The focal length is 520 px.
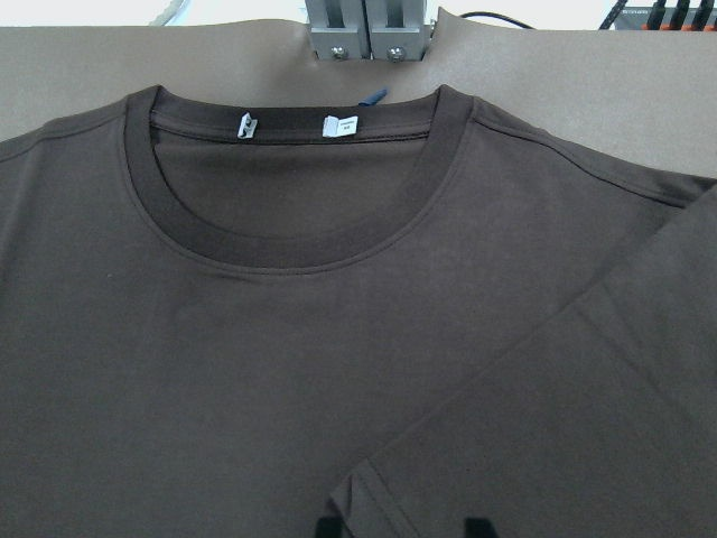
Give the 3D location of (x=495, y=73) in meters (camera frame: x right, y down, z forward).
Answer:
(0.077, -0.109, 0.292)

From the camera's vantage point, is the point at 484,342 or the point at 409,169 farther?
the point at 409,169

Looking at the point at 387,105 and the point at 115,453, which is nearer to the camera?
the point at 115,453

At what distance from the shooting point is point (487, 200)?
0.264 meters

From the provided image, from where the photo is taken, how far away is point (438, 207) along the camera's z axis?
265 mm

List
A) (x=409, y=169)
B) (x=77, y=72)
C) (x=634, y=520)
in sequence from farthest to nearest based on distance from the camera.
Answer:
1. (x=77, y=72)
2. (x=409, y=169)
3. (x=634, y=520)

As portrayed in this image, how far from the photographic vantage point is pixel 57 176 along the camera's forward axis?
0.300 metres

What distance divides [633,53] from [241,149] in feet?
0.738

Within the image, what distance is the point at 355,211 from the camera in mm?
270

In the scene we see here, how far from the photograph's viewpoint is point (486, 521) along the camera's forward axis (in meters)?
0.211

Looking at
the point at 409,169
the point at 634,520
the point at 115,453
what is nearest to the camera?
the point at 634,520

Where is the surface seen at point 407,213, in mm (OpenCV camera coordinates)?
(24, -28, 266)

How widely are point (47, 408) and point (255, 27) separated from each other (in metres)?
0.244

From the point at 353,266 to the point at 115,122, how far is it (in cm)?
17.4

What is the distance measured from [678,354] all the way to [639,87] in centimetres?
14.5

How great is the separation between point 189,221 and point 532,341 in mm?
185

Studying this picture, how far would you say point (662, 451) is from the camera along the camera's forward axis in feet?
0.701

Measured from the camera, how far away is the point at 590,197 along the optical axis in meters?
0.258

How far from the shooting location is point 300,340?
24.8 cm

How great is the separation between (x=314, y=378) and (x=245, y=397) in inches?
1.30

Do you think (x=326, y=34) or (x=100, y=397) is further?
(x=326, y=34)

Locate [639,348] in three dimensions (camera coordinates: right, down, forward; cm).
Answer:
(12.4, 3.6, 23.0)

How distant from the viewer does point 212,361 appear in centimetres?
24.9
